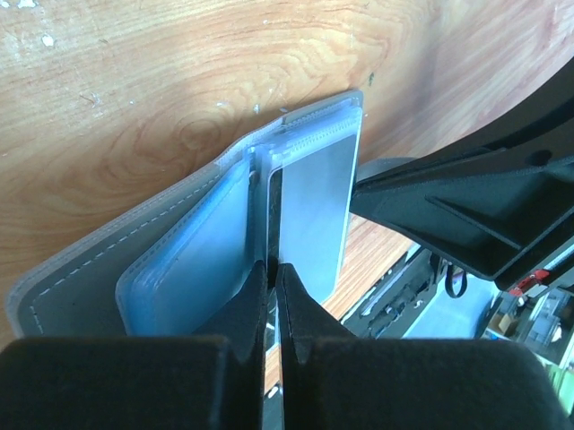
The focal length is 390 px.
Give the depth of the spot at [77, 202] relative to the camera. approximately 0.102 m
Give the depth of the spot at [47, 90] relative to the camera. approximately 0.088 m
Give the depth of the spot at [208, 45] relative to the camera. approximately 0.114 m
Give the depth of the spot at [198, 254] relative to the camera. approximately 0.119 m
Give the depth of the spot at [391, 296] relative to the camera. approximately 0.328 m
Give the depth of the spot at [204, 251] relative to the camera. approximately 0.121 m
